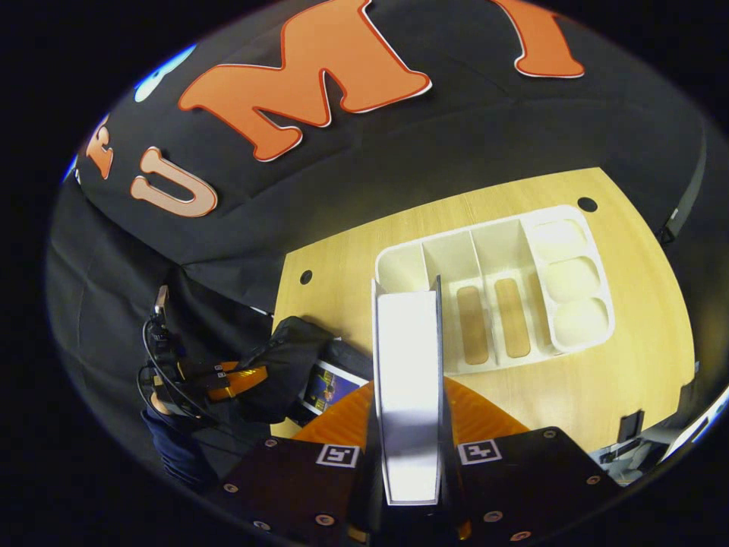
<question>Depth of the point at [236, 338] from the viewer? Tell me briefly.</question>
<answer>Somewhere near 104.1 cm.</answer>
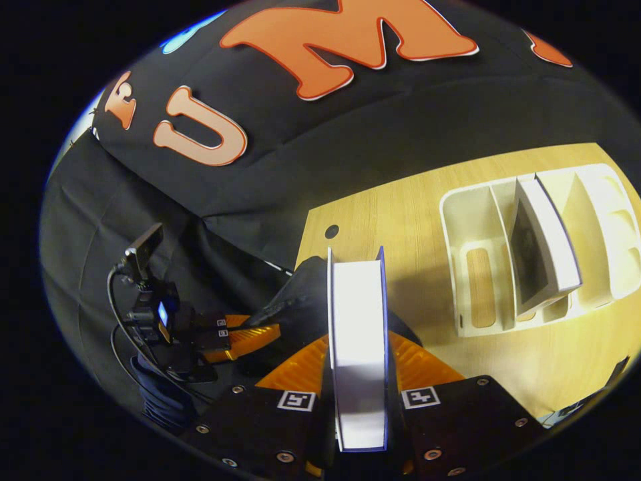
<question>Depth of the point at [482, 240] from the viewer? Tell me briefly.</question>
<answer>Somewhere near 36.1 cm.</answer>
